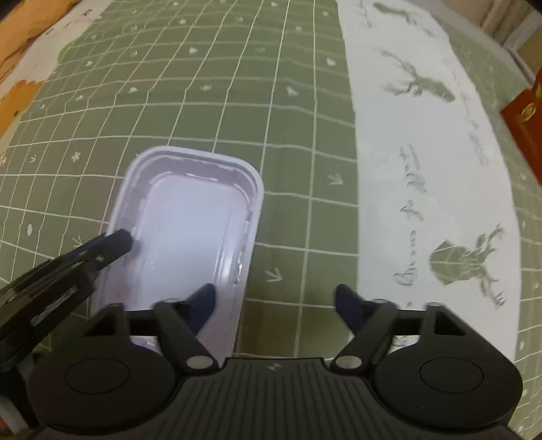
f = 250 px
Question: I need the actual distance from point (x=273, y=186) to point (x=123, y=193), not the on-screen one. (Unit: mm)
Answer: ~135 mm

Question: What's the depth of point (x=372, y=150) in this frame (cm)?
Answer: ~25.7 cm

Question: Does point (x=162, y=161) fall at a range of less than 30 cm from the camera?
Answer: Yes

